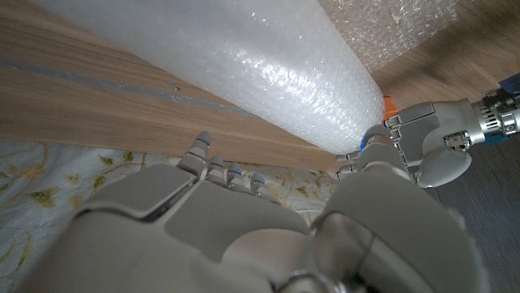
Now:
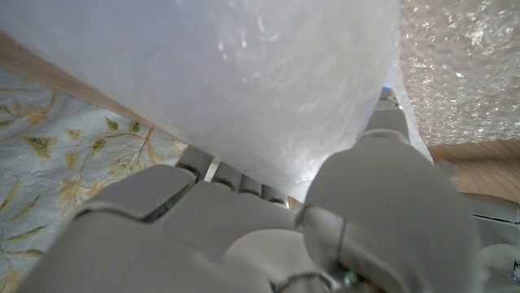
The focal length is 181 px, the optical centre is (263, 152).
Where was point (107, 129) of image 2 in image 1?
[103, 166]
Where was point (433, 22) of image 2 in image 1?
out of view
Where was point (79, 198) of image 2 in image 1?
hidden
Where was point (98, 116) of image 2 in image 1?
[92, 157]
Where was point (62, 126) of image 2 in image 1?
[61, 174]
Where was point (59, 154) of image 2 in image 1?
[64, 200]
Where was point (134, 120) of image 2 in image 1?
[126, 151]
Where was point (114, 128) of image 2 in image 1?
[110, 163]
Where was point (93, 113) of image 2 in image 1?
[86, 155]
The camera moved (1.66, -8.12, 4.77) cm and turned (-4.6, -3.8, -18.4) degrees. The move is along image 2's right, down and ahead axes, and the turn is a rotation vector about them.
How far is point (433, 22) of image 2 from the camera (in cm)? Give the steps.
Same point in image 1: out of view, so can't triangulate
Depth by eye ≈ 11.6 cm
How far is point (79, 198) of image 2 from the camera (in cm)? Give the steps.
Same point in image 1: hidden, so can't triangulate
Depth by eye ≈ 40.3 cm
